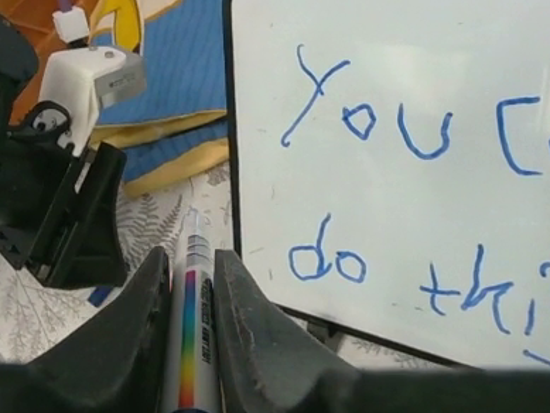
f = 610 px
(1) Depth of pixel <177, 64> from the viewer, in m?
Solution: ~0.552 m
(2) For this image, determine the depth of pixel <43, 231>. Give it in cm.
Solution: ~36.3 cm
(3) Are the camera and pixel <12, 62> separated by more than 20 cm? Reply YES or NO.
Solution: YES
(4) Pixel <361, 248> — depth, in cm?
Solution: ~35.4 cm
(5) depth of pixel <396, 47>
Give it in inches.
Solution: ~11.7 in
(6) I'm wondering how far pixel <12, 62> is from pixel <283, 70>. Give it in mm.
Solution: ~140 mm
